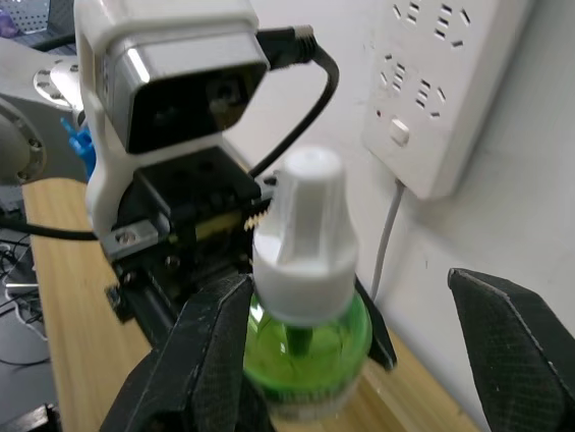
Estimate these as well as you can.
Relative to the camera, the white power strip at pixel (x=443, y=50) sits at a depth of 21.2 centimeters.
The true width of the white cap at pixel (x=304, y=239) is 2.6 centimeters.
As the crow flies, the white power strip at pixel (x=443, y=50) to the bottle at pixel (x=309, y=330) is 17.5 centimeters.
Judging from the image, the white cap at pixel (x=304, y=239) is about 4.8 centimeters long.
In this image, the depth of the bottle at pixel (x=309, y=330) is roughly 11.7 centimeters.
